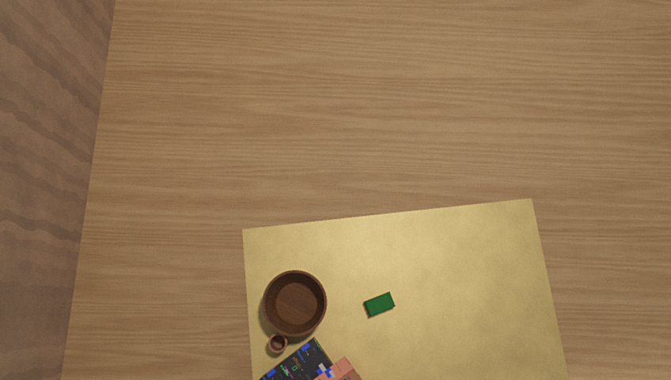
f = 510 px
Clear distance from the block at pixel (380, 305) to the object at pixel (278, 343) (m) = 0.149 meters
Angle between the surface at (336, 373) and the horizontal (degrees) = 27°
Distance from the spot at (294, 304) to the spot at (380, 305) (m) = 0.153 meters
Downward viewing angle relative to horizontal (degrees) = 76°
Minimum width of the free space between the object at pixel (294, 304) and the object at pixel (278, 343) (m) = 0.004 meters
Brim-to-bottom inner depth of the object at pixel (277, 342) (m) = 0.044 meters
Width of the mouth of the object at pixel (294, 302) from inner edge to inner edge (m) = 0.101 meters
